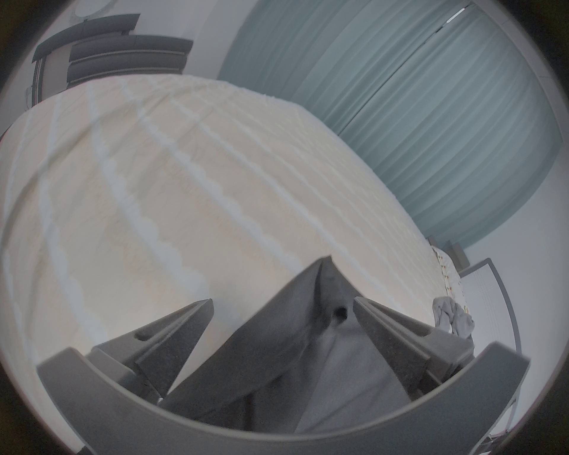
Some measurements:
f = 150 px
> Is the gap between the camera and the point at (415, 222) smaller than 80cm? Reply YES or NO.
NO
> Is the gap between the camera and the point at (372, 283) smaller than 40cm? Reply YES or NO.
YES
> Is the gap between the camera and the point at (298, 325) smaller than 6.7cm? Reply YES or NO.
NO
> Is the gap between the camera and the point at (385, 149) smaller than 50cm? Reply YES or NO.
NO
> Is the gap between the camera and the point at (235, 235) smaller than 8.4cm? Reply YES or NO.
NO
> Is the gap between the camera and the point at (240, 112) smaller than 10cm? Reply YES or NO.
NO
